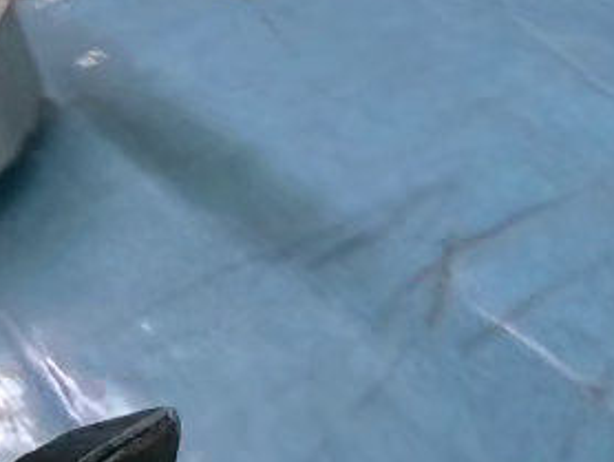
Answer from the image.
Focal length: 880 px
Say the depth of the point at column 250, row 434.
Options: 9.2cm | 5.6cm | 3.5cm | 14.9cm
14.9cm

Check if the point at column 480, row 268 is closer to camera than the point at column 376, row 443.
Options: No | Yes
No

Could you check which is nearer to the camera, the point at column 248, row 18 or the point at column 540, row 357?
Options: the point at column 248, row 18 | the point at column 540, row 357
the point at column 540, row 357

